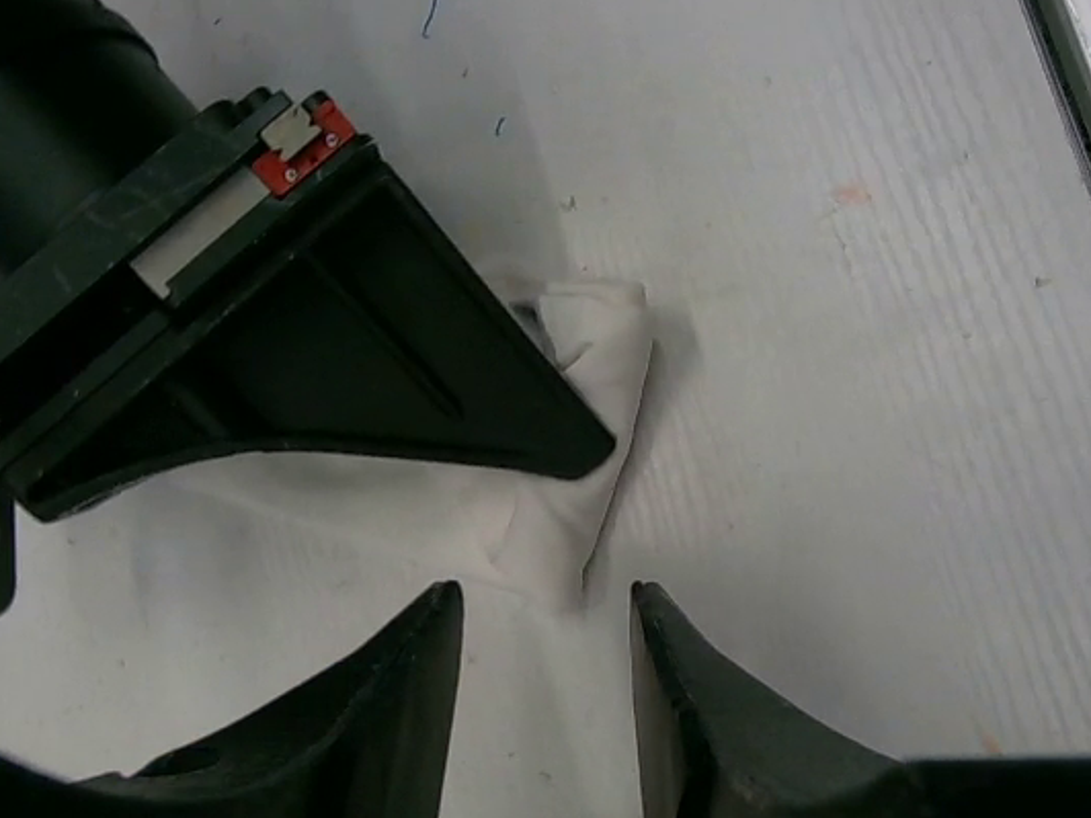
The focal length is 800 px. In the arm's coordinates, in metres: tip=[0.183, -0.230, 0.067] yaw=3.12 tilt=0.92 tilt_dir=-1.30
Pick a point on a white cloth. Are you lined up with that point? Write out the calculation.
White cloth: pixel (513, 529)
Going straight down, the gripper lands at: (637, 566)
Offset right in the image ≈ -0.033 m
Offset up in the image ≈ 0.008 m
Image right, in the arm's axes = (cos(yaw), sin(yaw)) = (cos(3.12), sin(3.12)) = (-1.000, 0.022)
Image up, in the arm's axes = (-sin(yaw), cos(yaw)) = (-0.022, -1.000)
Move = offset right × image right + offset up × image up = -0.033 × (-1.000, 0.022) + 0.008 × (-0.022, -1.000) = (0.033, -0.009) m
New position = tip + move = (0.183, -0.230) + (0.033, -0.009) = (0.216, -0.239) m
Distance to move = √(0.033² + (-0.009)²) = 0.034 m
Lined up (within 0.02 m)? 0.034 ≥ 0.02, so no
